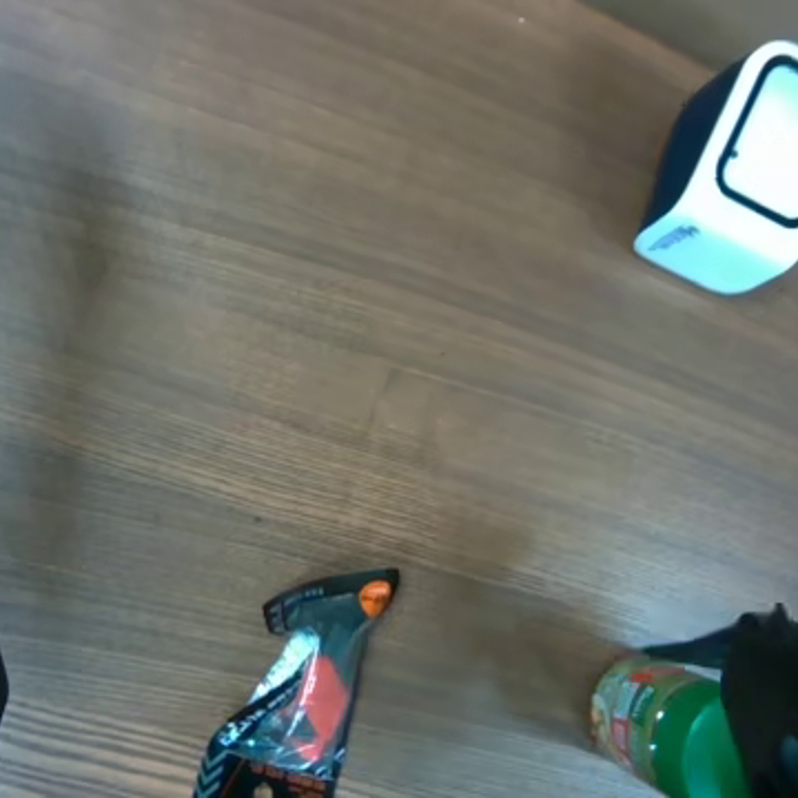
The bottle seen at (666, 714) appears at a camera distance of 35.8 cm.
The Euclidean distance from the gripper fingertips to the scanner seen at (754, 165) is 42.8 cm.
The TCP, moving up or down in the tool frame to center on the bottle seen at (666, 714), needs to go 22.7 cm down.
